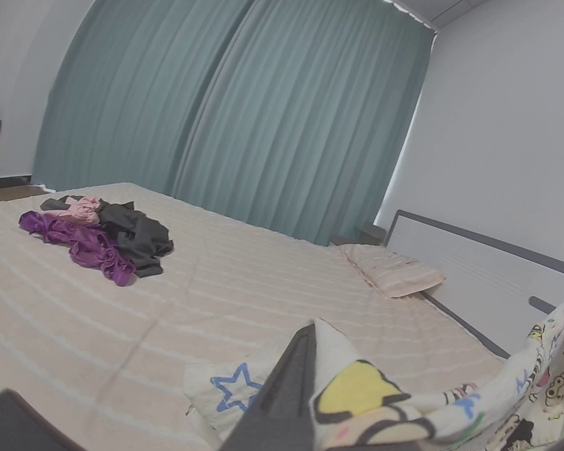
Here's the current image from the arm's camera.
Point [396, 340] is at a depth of 2.0 feet.
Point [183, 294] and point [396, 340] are 2.1 feet apart.
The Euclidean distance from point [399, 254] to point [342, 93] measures 4.5 feet.
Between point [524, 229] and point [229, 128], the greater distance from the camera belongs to point [229, 128].
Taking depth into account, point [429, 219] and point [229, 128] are 5.2 feet apart.
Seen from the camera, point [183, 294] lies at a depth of 1.8 feet.
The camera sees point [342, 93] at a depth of 5.4 feet.
